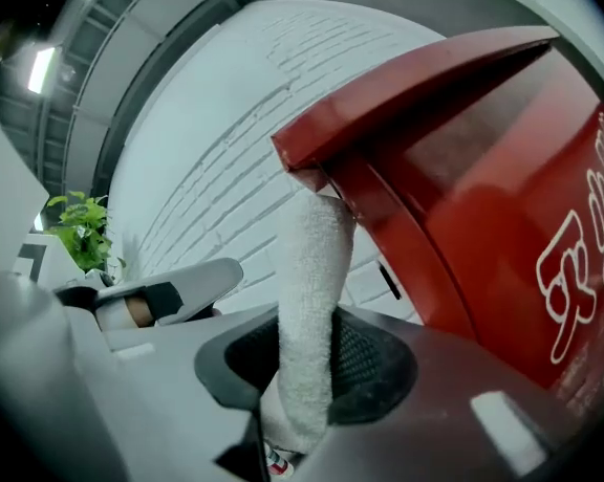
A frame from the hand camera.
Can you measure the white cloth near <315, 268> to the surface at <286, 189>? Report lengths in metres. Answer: Around 0.281 metres.
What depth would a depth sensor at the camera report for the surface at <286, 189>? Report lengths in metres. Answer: Around 0.333 metres.
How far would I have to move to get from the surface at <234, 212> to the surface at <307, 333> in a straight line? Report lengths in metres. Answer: Around 0.376 metres.
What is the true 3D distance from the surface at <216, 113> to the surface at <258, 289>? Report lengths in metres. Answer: Around 0.621 metres.
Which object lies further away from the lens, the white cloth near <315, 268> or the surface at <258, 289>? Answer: The surface at <258, 289>.
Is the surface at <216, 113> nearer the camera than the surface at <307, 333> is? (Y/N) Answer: N.
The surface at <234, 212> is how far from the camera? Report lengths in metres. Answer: Around 0.390 metres.
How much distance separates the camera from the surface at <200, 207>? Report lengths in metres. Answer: Around 0.444 metres.
